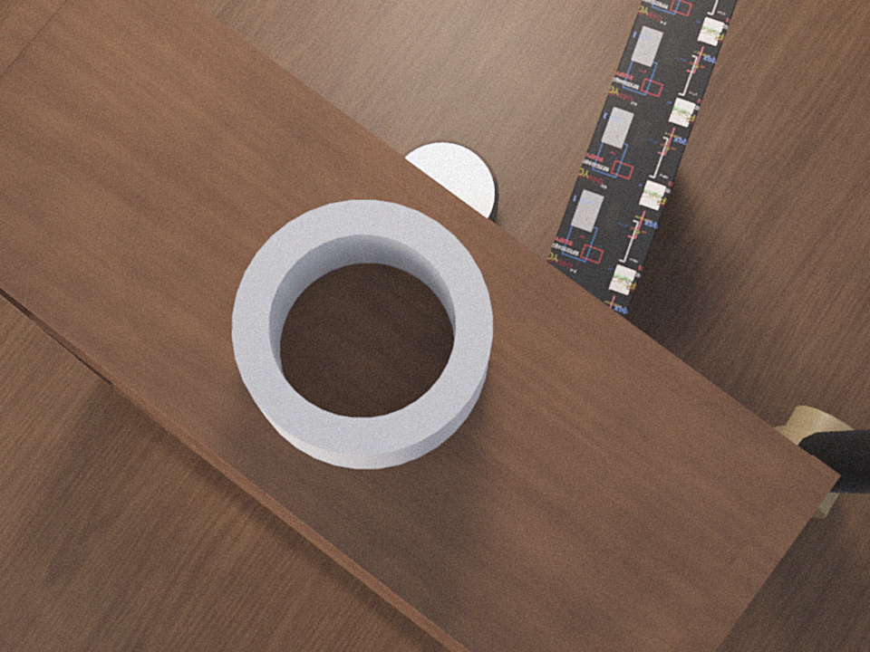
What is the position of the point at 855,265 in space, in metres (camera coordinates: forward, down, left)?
(1.221, -0.045, -0.318)

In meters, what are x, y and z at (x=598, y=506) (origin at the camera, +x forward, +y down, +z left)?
(0.687, 0.077, -0.069)

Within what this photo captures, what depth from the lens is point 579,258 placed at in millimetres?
926

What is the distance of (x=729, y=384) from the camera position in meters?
1.20

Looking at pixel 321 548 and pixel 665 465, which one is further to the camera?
pixel 321 548

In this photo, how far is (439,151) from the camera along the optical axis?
1.20m

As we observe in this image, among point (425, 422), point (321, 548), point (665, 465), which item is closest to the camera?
point (425, 422)

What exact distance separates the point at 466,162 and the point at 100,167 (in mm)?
516

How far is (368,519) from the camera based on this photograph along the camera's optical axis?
2.251 ft

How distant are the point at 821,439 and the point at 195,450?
0.45 metres

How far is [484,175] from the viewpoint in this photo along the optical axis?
3.937ft

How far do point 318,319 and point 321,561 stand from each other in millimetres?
506

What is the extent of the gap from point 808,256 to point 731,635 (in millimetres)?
289

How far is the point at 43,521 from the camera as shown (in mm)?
1184

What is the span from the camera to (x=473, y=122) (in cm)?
124.5

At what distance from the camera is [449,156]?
3.947 feet

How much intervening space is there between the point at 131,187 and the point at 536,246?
551mm

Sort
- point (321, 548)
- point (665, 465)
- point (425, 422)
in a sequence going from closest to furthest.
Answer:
1. point (425, 422)
2. point (665, 465)
3. point (321, 548)

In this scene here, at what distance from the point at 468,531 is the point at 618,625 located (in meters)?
0.07

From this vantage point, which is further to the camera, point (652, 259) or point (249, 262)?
point (652, 259)

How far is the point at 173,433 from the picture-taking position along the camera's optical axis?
118.2cm

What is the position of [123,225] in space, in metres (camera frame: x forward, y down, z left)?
(0.712, -0.044, 0.137)

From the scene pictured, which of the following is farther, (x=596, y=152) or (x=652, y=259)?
(x=652, y=259)
